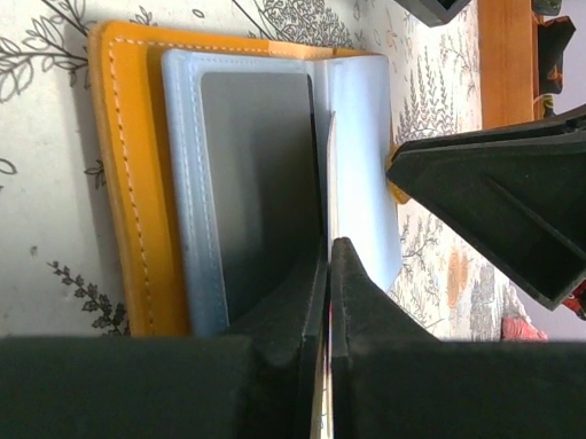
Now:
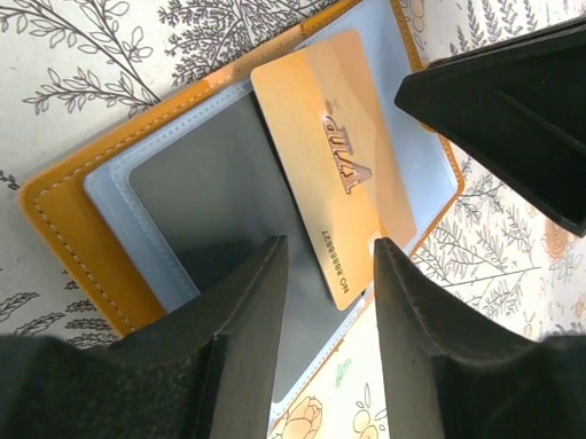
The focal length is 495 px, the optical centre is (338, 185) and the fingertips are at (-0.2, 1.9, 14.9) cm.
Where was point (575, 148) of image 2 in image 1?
[554, 236]
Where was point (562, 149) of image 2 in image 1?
[537, 234]
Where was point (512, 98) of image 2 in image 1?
[501, 187]
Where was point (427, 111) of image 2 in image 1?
[418, 187]
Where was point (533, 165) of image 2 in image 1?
[510, 244]
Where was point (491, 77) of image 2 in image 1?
[483, 166]
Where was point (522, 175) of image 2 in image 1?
[501, 252]
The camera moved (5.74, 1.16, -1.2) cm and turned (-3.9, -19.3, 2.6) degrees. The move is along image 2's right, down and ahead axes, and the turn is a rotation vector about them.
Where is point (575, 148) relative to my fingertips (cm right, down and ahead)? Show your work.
In image 1: (554, 236)
Lens distortion: small
Without the rotation = (554, 236) rotated by (3.9, 19.3, -2.6) degrees = (798, 194)
Parallax in x = 798 − 575 = 223 px
Pixels from centre = 798 − 338 = 460 px
Depth = (focal length × move right − pixels from centre × move ahead) / parallax = (495 × 5.74 − 460 × (-1.2)) / 223 = (2841.3 − (-552)) / 223 = 3393.3 / 223 = 15.2 cm
Right of the camera = (x − centre x) × depth / focal length = (575 − 338) × 15.2 / 495 = 7.3 cm
Down from the camera = (y − centre y) × depth / focal length = (148 − 185) × 15.2 / 495 = -1.1 cm
Offset = (right, down, depth) − fingertips = (7.3, -1.1, 15.2) − (-0.2, 1.9, 14.9) = (7.5, -3.0, 0.3) cm
Would the fingertips close on that exact spot? no
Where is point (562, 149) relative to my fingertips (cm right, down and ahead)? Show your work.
In image 1: (537, 234)
Lens distortion: small
Without the rotation = (537, 234) rotated by (3.9, 19.3, -2.6) degrees = (772, 192)
Parallax in x = 772 − 562 = 210 px
Pixels from centre = 772 − 338 = 434 px
Depth = (focal length × move right − pixels from centre × move ahead) / parallax = (495 × 5.74 − 434 × (-1.2)) / 210 = (2841.3 − (-520.8)) / 210 = 3362.1 / 210 = 16.0 cm
Right of the camera = (x − centre x) × depth / focal length = (562 − 338) × 16.0 / 495 = 7.2 cm
Down from the camera = (y − centre y) × depth / focal length = (149 − 185) × 16.0 / 495 = -1.2 cm
Offset = (right, down, depth) − fingertips = (7.2, -1.2, 16.0) − (-0.2, 1.9, 14.9) = (7.4, -3.1, 1.1) cm
Would the fingertips close on that exact spot? no
